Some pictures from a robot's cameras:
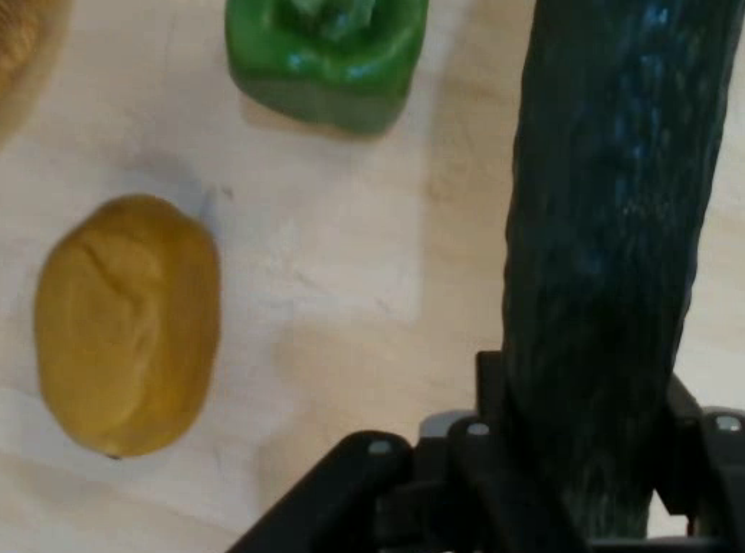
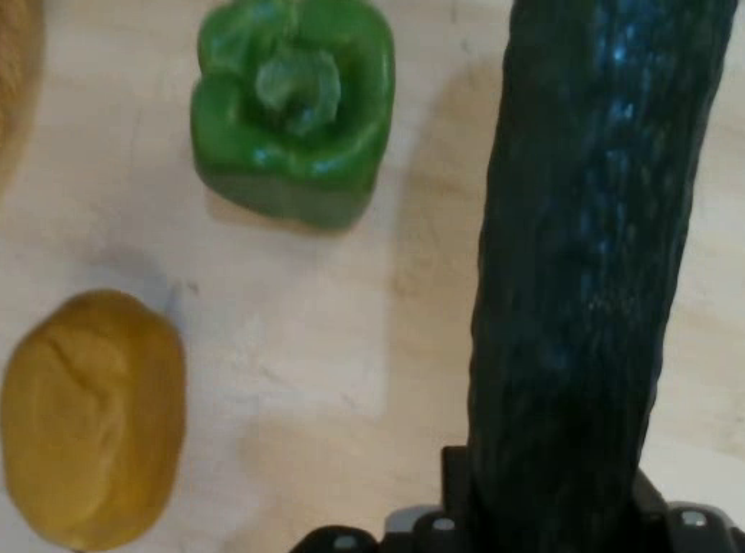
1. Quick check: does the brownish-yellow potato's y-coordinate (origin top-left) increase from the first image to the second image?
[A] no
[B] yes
B
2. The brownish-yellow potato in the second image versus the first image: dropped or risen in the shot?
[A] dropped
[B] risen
A
